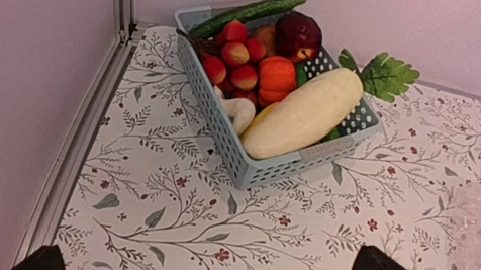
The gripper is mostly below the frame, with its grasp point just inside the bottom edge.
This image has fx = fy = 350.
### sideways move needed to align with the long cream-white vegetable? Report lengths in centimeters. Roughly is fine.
11 cm right

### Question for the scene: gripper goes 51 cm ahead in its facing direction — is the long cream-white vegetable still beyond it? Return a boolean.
False

